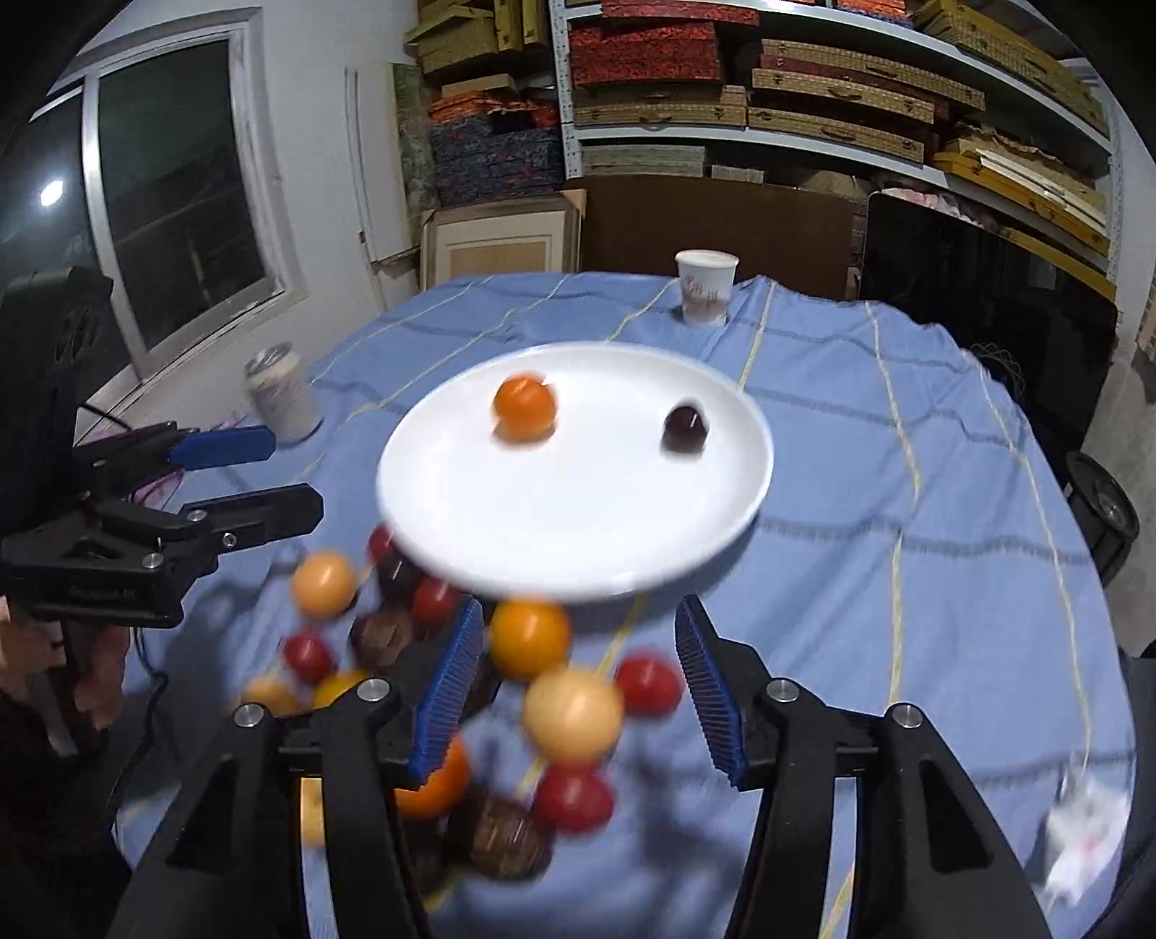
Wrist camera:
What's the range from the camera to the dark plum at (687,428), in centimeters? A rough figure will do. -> 29 cm
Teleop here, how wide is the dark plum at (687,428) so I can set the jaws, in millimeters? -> 30 mm
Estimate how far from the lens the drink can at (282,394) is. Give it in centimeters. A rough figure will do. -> 34 cm
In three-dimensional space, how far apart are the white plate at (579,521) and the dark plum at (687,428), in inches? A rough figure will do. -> 4 in
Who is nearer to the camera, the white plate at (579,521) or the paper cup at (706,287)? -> The white plate
